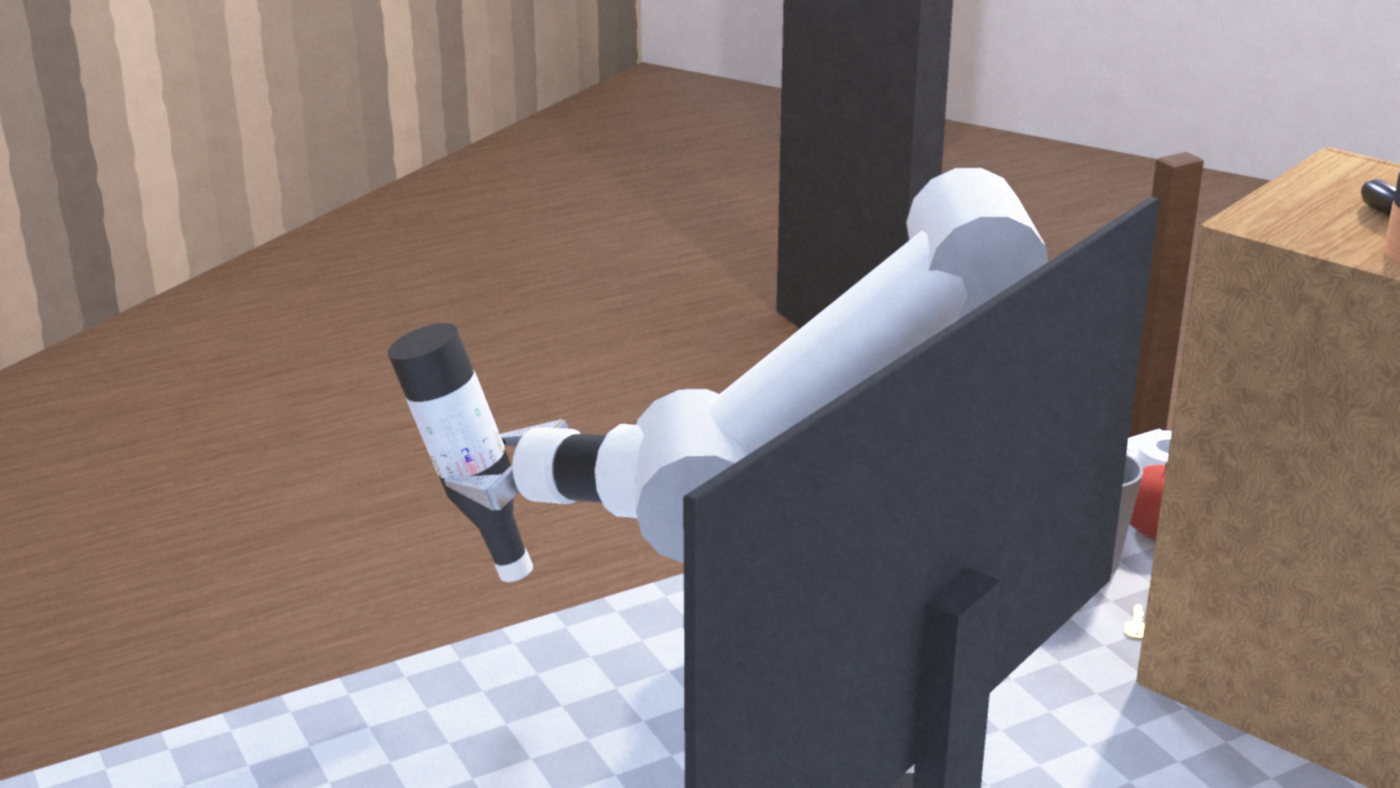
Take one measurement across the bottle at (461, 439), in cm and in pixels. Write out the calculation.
Real size ~ 23.7 cm
Edge pixels: (417, 329), (517, 579)
Apparent size = sqrt((517 - 417)**2 + (579 - 329)**2) = 269 px
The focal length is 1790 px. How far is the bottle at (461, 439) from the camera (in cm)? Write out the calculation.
Depth = focal length * real size / apparent size = 1790 * 23.7 / 269 = 157.7 cm
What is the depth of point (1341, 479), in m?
1.368
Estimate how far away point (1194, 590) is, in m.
1.495
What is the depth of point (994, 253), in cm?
139.1
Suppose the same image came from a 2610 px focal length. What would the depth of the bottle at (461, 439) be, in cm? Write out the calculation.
Depth = focal length * real size / apparent size = 2610 * 23.7 / 269 = 230.0 cm
